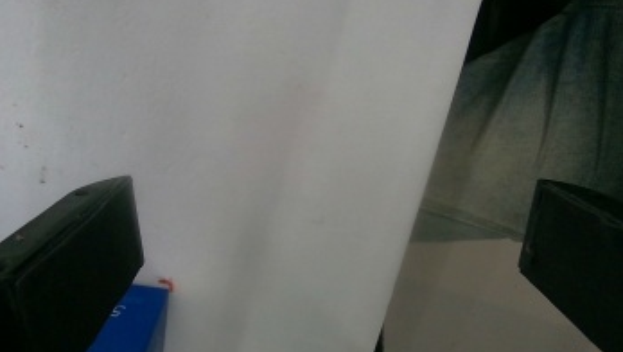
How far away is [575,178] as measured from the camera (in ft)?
1.165

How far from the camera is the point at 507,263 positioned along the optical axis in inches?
40.23

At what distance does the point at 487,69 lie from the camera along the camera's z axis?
0.390 metres

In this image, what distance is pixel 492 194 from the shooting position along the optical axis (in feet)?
1.180

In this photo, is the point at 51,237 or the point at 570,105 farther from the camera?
the point at 570,105

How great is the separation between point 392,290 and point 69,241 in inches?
8.81

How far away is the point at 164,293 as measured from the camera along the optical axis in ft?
0.759

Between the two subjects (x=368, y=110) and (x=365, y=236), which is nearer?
(x=368, y=110)

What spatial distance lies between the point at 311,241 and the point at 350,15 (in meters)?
0.131

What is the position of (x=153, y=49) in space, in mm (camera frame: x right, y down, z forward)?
(-82, -66, 198)

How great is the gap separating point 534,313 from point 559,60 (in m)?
0.942

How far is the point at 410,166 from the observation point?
0.234 meters

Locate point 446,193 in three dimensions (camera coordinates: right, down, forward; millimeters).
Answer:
(122, 15, 361)

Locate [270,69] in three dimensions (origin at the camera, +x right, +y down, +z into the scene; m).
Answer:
(-0.022, -0.057, 0.209)

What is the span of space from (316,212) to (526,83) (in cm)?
25.5

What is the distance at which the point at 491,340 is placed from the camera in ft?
3.550

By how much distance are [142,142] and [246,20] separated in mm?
87

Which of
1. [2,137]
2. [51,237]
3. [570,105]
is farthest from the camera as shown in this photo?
[570,105]

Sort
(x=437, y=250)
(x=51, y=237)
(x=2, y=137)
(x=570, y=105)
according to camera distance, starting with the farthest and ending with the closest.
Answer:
(x=437, y=250)
(x=570, y=105)
(x=2, y=137)
(x=51, y=237)

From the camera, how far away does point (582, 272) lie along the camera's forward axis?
3.01 inches

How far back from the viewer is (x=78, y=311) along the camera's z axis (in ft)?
0.218

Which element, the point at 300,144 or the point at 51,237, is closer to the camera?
the point at 51,237

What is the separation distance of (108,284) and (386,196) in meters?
0.184
